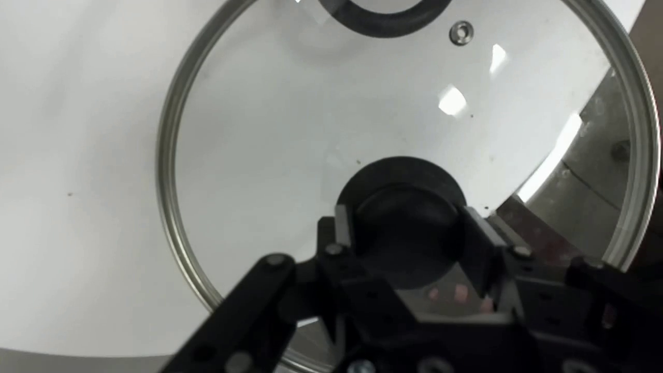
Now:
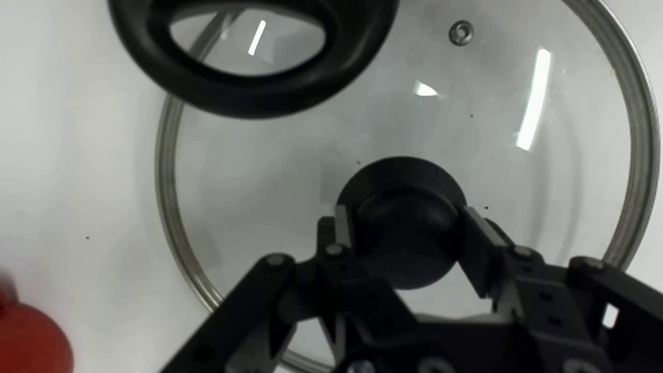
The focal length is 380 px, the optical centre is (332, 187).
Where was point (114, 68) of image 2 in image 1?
out of view
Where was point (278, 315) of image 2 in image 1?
on the gripper
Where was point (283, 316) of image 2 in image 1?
on the gripper
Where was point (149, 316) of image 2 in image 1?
[24, 81]
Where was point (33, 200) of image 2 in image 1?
out of view
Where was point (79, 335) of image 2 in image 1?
out of view
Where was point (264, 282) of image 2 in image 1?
on the gripper
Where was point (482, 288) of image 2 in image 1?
on the gripper
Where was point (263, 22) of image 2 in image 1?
out of view
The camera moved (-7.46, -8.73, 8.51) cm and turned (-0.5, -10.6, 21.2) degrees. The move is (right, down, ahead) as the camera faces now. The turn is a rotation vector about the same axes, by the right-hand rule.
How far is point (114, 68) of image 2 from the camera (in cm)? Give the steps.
In image 1: out of view, so can't triangulate
Depth by eye ~ 21.1 cm
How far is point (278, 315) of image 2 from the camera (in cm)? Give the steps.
In image 1: it moves with the camera, so can't triangulate
Depth by eye ~ 10.8 cm
